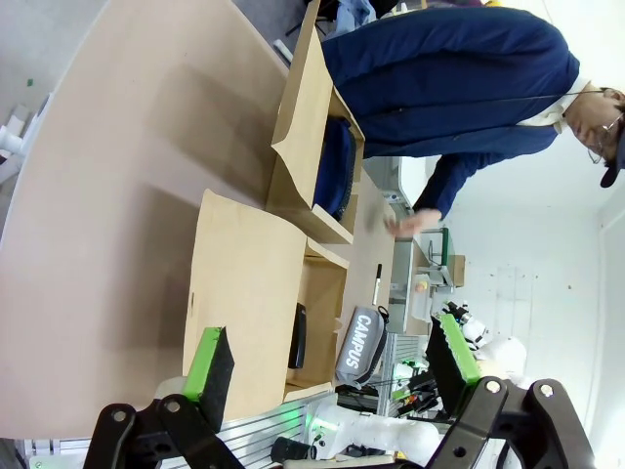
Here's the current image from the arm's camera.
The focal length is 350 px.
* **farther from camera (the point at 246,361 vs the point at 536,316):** the point at 536,316
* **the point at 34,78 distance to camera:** 8.9 inches
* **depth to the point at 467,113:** 27.6 inches
